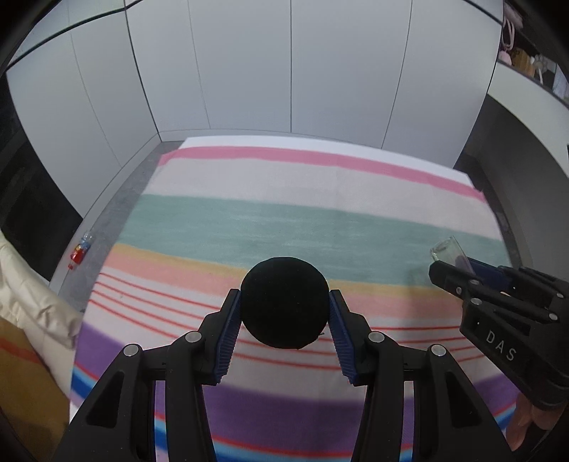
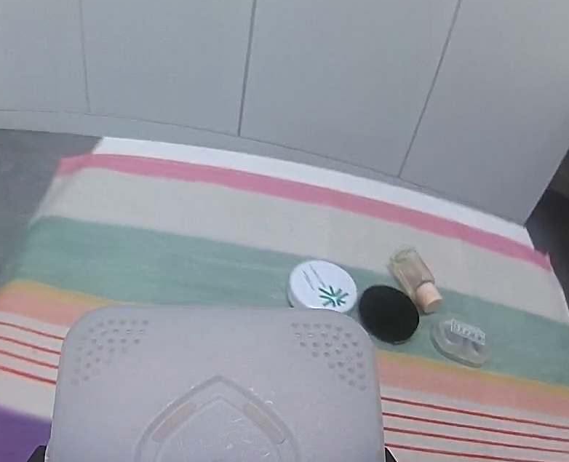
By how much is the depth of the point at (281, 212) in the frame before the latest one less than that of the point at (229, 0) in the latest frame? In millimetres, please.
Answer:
776 millimeters
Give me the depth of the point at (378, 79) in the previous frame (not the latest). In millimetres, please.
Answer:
673 millimeters
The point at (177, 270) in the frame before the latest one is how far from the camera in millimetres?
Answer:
200 millimeters
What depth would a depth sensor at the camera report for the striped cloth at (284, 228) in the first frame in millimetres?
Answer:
228 millimeters
